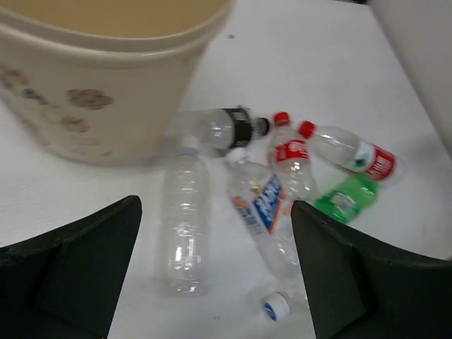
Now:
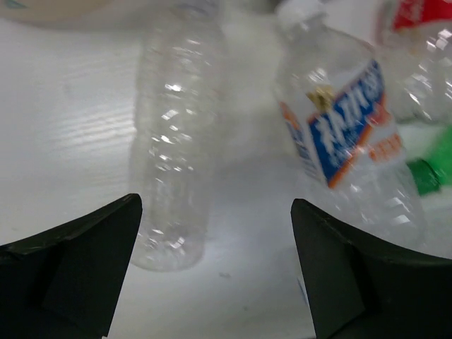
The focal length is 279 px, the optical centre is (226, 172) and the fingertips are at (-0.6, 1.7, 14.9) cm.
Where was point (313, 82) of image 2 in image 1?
[251, 183]
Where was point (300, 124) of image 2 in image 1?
[249, 204]
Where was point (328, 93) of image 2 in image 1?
[259, 187]
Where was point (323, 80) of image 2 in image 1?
[256, 182]
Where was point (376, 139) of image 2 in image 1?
[284, 205]
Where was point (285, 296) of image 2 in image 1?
[258, 324]
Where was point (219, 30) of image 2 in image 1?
[202, 162]
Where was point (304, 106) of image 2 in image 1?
[249, 195]
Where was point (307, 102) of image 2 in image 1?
[250, 192]
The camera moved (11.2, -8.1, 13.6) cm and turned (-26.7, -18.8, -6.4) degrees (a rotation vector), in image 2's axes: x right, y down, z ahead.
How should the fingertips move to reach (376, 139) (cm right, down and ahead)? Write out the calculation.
Match in image 1: (284, 205)
Lens distortion: small
Corrected for the turn = (284, 205) rotated by (26.7, 18.8, 6.4) degrees = (402, 79)
Disparity in y = 79 - 139 = -60 px
Pixels from centre = 79 - 172 = -93 px
Depth = (focal length * move down - pixels from centre * move ahead) / disparity = (279 * (-8.1) - (-93) * 13.6) / (-60) = (-2259.9 - (-1264.8)) / (-60) = -995.1 / (-60) = 16.6 cm
Right of the camera = (x - centre x) * depth / focal length = (376 - 226) * 16.6 / 279 = 8.9 cm
Down from the camera = (y - centre y) * depth / focal length = (139 - 172) * 16.6 / 279 = -2.0 cm
From the fingertips = (right, down, depth) - fingertips = (8.9, -2.0, 16.6) - (-0.6, 1.7, 14.9) = (9.5, -3.7, 1.7) cm
Between the fingers? no
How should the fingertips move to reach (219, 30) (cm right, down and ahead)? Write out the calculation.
Match in image 1: (202, 162)
Lens distortion: small
Corrected for the turn = (202, 162) rotated by (26.7, 18.8, 6.4) degrees = (310, 18)
Disparity in x = 310 - 219 = 91 px
Pixels from centre = 310 - 226 = 84 px
Depth = (focal length * move right - pixels from centre * move ahead) / disparity = (279 * 11.2 - 84 * 13.6) / 91 = (3124.8 - 1142.4) / 91 = 1982.4 / 91 = 21.8 cm
Right of the camera = (x - centre x) * depth / focal length = (219 - 226) * 21.8 / 279 = -0.5 cm
Down from the camera = (y - centre y) * depth / focal length = (30 - 172) * 21.8 / 279 = -11.1 cm
From the fingertips = (right, down, depth) - fingertips = (-0.5, -11.1, 21.8) - (-0.6, 1.7, 14.9) = (0.1, -12.8, 6.9) cm
Between the fingers? no
